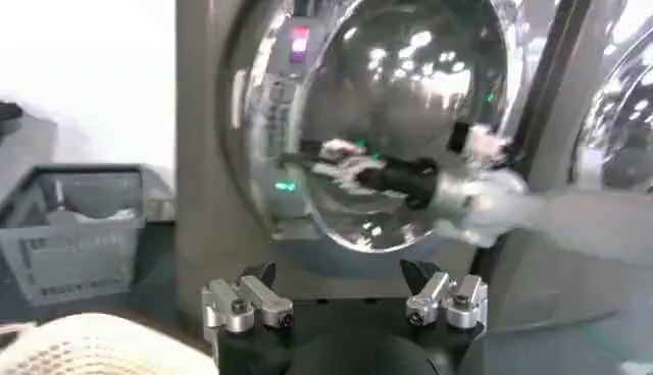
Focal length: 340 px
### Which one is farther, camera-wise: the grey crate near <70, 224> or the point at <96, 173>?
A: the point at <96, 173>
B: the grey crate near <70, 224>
A

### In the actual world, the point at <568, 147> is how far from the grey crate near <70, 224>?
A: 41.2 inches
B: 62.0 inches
A

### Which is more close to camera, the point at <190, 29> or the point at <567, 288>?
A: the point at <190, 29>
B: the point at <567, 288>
A

